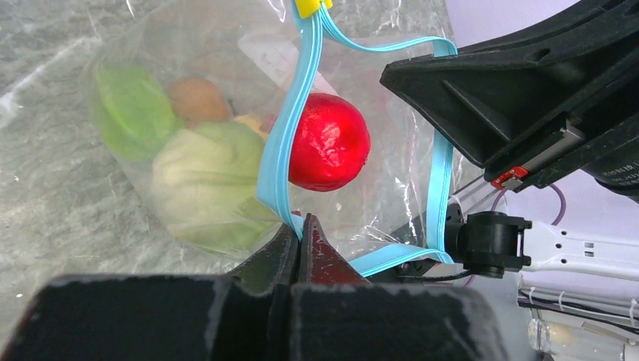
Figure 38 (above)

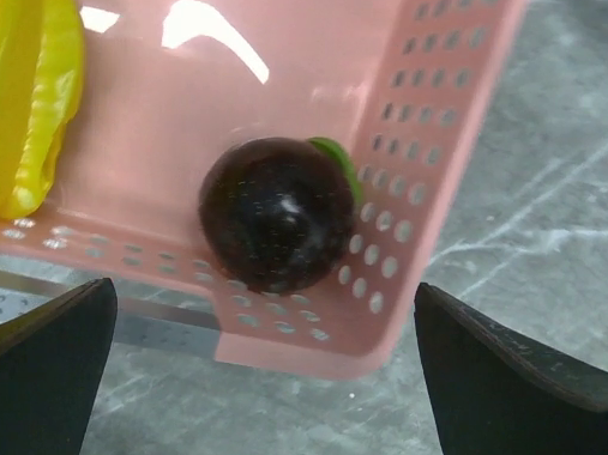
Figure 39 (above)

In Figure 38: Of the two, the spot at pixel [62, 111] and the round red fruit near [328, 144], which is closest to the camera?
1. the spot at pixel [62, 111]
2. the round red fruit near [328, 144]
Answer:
2. the round red fruit near [328, 144]
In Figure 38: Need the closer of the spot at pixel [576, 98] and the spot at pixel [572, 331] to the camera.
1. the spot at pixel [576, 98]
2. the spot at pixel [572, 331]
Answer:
1. the spot at pixel [576, 98]
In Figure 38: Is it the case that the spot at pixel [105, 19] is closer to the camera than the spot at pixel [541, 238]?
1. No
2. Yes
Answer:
2. Yes
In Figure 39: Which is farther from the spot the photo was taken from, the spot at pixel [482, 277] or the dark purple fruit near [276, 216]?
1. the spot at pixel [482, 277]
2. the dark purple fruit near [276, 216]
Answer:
1. the spot at pixel [482, 277]
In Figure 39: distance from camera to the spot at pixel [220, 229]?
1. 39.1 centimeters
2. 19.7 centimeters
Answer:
2. 19.7 centimeters
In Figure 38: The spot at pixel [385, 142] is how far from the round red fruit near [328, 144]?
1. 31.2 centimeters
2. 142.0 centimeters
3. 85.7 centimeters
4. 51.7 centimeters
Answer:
1. 31.2 centimeters
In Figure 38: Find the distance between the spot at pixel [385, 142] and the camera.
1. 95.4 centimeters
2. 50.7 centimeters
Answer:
2. 50.7 centimeters
